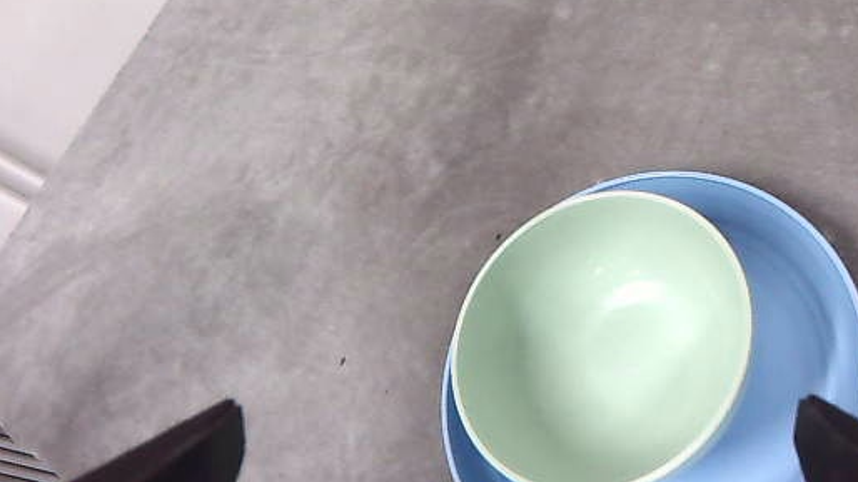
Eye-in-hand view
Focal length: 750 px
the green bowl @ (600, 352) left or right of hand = right
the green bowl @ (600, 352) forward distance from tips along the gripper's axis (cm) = 22
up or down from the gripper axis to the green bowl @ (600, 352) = down
